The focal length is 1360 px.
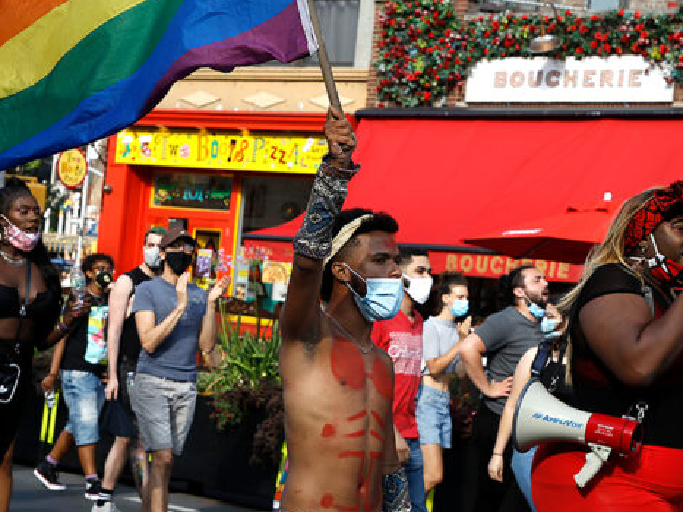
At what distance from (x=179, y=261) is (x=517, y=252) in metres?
4.56

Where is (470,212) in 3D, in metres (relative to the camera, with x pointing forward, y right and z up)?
(17.75, 1.68, 0.56)

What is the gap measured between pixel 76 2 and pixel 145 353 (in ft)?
12.9

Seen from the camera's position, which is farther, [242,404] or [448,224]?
[448,224]

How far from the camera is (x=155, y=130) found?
2286cm

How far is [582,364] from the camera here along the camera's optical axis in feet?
14.0

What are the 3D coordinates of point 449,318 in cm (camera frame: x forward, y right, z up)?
(906, 72, -41)

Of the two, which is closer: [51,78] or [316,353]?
[316,353]

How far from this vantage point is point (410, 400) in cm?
789

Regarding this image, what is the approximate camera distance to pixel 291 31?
477 cm

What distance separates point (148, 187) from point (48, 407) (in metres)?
10.8

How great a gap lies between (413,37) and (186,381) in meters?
11.6

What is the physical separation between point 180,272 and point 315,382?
5016mm

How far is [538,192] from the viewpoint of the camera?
56.8 feet

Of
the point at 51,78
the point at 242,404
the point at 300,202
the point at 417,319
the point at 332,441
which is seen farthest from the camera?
the point at 300,202

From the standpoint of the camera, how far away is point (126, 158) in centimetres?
2323

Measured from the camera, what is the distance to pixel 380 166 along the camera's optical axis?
63.2ft

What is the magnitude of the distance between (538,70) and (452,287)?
10.2 meters

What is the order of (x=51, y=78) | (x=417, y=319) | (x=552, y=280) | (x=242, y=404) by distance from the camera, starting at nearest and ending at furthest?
(x=51, y=78), (x=417, y=319), (x=242, y=404), (x=552, y=280)

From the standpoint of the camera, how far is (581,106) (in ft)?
59.7

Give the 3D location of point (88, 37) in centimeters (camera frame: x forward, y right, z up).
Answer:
(537, -99, 85)

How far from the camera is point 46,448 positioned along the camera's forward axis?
13248 millimetres

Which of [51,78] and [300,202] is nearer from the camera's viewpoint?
[51,78]
